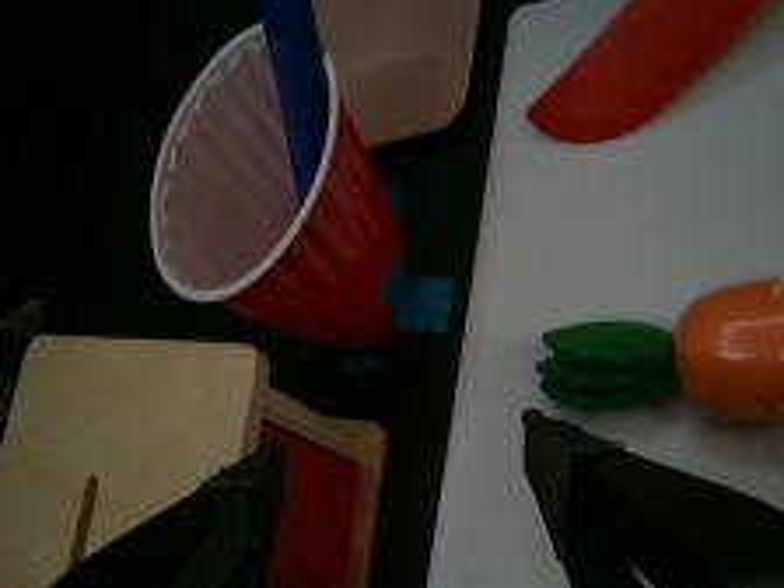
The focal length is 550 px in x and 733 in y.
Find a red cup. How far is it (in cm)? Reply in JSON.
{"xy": [229, 225], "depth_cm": 26.1}
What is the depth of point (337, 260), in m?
0.220
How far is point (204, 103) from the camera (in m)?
0.239
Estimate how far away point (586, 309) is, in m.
0.238
